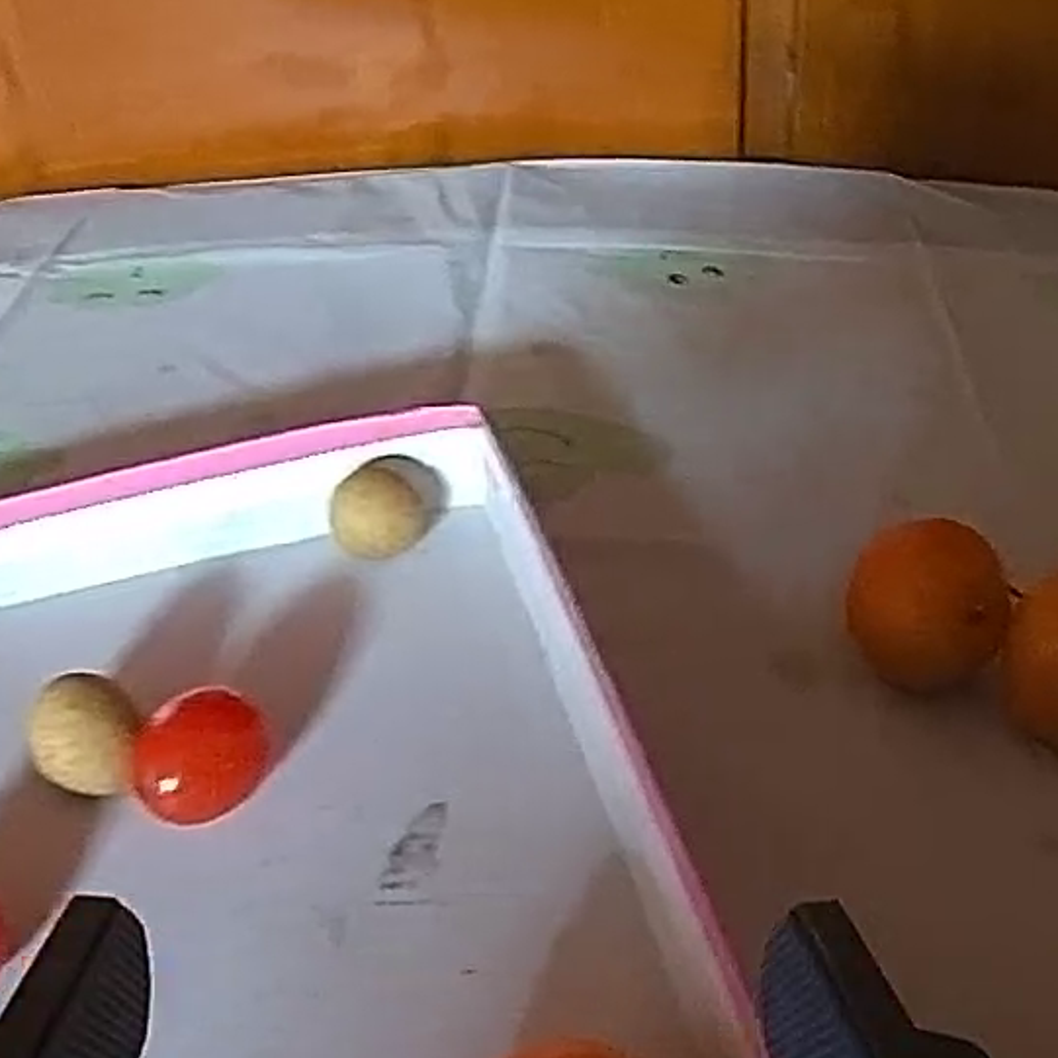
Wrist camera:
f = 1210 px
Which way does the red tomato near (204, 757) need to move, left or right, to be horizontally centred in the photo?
Right
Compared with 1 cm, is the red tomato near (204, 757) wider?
Yes
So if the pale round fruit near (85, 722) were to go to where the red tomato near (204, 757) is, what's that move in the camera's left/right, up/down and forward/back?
2.7 cm right, 0.6 cm down and 0.6 cm back
